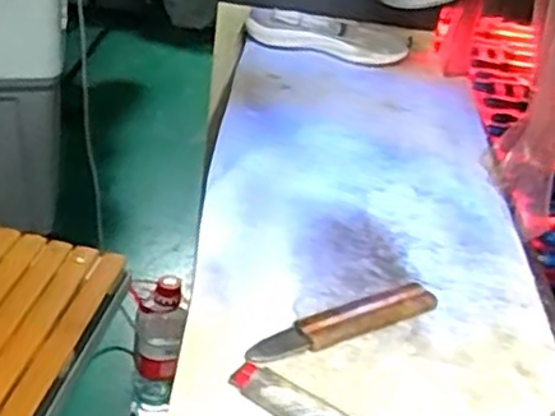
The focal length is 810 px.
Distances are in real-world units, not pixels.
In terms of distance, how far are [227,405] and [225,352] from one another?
4.4 centimetres

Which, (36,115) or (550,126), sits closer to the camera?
(550,126)

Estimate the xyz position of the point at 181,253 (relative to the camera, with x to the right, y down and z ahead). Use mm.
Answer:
(-224, 106, 1902)

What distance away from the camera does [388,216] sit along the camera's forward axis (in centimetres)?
75.5

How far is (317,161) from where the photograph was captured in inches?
32.83

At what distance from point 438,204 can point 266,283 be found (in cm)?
22.9

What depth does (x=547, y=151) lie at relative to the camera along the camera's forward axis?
831 millimetres

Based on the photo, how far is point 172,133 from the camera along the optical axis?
2.426 meters

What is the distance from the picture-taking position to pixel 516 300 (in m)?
0.667

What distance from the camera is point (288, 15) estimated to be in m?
1.081

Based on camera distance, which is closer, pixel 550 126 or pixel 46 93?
pixel 550 126

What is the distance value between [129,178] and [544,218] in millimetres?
1425

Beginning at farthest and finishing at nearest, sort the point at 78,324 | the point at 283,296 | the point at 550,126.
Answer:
the point at 78,324, the point at 550,126, the point at 283,296

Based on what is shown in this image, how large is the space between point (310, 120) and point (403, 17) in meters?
0.324

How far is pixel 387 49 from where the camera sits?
107.3 centimetres

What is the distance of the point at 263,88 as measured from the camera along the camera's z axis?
0.967 meters

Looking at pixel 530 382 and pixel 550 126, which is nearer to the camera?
pixel 530 382

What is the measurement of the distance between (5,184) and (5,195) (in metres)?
0.029

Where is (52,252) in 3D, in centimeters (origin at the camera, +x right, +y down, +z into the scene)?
(-27.9, 5.5, 100.8)

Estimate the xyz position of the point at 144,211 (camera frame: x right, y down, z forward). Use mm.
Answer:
(-323, 8, 1975)

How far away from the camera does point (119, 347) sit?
1593 mm

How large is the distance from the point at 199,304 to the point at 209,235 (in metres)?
0.083

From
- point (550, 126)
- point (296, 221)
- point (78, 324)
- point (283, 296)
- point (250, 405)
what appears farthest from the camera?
point (78, 324)
